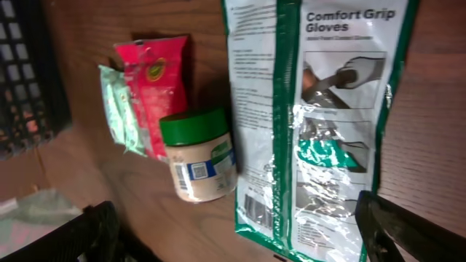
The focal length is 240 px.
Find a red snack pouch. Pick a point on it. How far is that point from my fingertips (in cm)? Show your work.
Where the fingertips would meet: at (230, 216), depth ≈ 9.5 cm
Red snack pouch: at (151, 57), depth ≈ 27.1 cm
Forward = object depth - fingertip depth = 27.1 - 9.5 = 17.6 cm
Right of the fingertips ≈ -9.1 cm
Down from the fingertips ≈ -11.9 cm
Straight-line distance = sqrt(forward^2 + right^2 + down^2) = sqrt(17.6^2 + (-9.1)^2 + (-11.9)^2) = 23.1 cm
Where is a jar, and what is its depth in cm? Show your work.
Location: (194, 130)
Edges: (169, 163), (231, 148)
Size in the image = sqrt((231 - 169)^2 + (163 - 148)^2) = 64 px
Actual size ≈ 6.1 cm
Depth = focal length * actual size / size in the image = 240 * 6.1 / 64 = 22.9 cm
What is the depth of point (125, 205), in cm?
50.0
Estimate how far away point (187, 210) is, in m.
0.36
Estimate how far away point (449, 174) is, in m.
0.15
